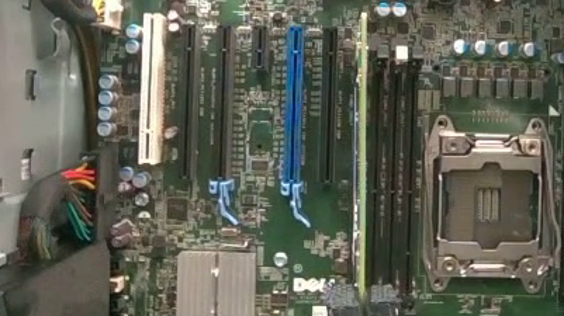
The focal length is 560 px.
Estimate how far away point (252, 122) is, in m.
0.33
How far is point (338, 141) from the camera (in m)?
0.33
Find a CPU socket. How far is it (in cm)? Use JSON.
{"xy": [490, 212], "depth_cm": 32.4}
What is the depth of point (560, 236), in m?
0.32
